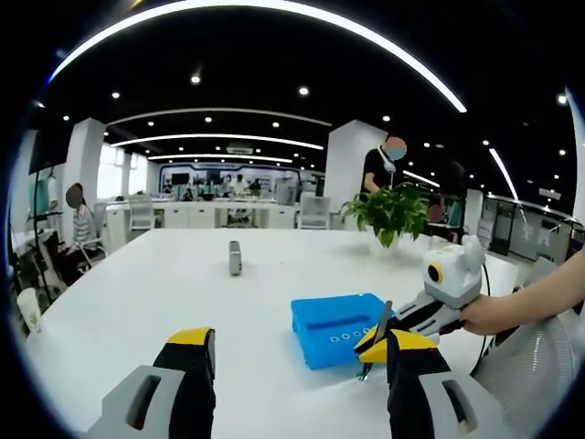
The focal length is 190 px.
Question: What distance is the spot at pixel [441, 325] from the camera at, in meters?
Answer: 0.158 meters

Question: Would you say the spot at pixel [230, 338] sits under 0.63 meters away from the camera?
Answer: yes

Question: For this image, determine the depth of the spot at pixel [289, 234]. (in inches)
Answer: 42.2 inches

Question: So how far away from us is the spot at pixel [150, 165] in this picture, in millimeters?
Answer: 4500 millimeters

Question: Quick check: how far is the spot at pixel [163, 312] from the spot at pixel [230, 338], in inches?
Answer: 6.1 inches

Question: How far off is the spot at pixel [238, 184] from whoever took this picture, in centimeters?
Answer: 501.5 centimeters

